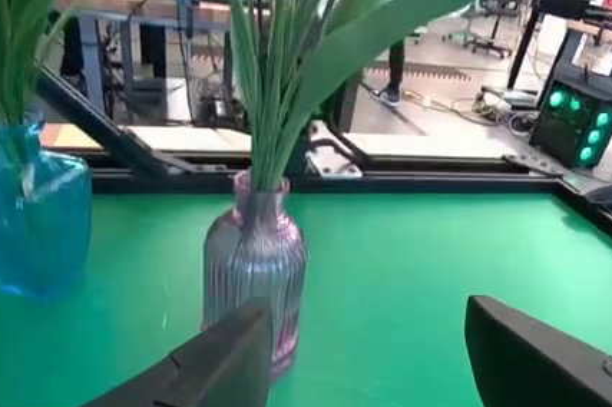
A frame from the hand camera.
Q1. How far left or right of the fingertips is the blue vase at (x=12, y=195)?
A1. Approximately 7.8 inches to the left.

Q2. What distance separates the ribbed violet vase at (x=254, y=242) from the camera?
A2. Depth: 9.4 inches.

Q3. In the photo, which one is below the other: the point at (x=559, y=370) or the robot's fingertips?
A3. The point at (x=559, y=370) appears below the robot's fingertips in the photo.

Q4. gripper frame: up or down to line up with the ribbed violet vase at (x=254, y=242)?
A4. You'd move down.

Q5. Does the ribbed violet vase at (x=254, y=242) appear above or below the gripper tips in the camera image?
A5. The ribbed violet vase at (x=254, y=242) appears above the gripper tips in the camera image.

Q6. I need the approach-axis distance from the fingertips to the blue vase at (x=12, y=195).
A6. Around 6.9 inches to go.

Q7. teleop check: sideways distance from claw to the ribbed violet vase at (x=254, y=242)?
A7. Estimate: 1.8 inches to the left.

